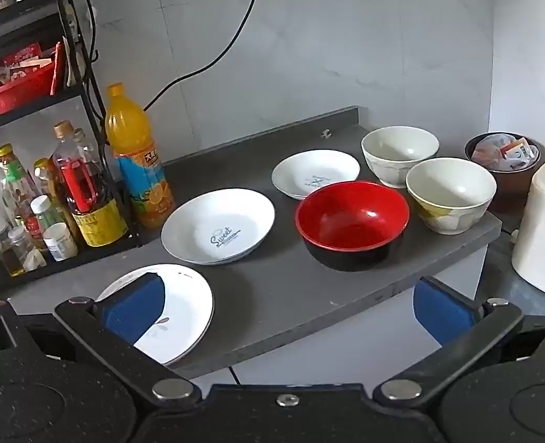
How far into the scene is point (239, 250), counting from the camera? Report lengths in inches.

26.0 in

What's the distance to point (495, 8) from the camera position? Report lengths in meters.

0.944 m

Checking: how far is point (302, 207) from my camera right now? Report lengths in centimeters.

60.1 cm

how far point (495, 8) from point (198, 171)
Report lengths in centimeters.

104.2 cm

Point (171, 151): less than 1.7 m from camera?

yep

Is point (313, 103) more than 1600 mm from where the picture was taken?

nope

